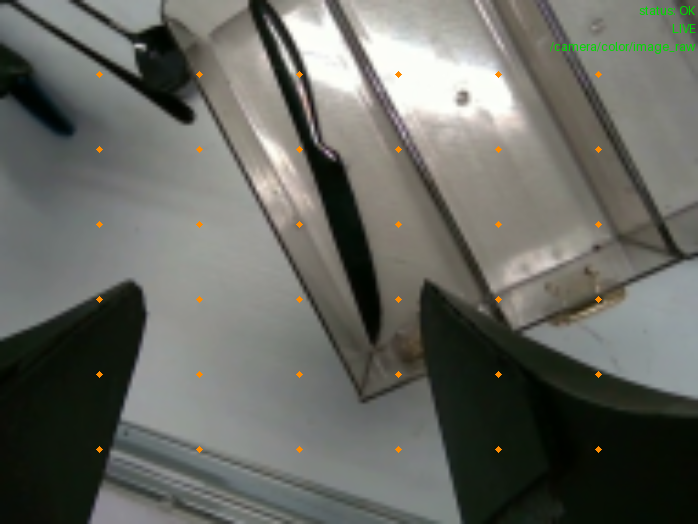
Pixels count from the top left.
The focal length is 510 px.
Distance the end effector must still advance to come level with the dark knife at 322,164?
14.7 centimeters.
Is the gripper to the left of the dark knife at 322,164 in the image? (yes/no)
Yes.
